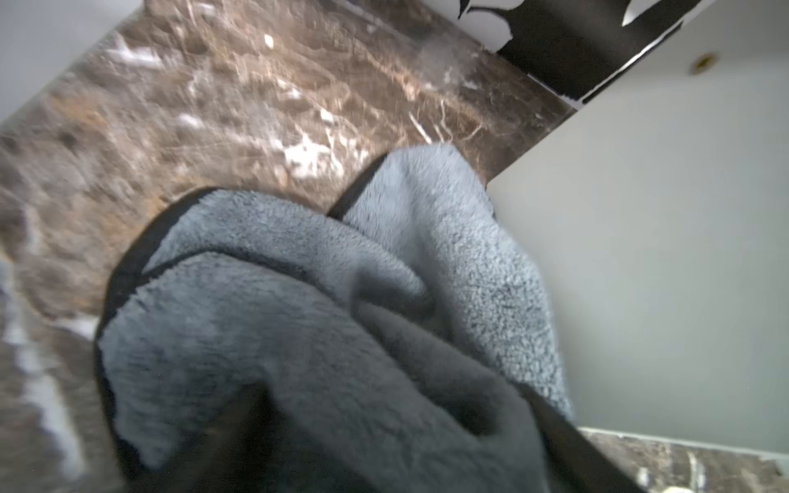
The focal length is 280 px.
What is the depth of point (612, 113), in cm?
13.6
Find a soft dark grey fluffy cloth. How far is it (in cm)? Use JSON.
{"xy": [425, 286], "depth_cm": 13.6}
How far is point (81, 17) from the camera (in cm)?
13.4
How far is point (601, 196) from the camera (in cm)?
12.8
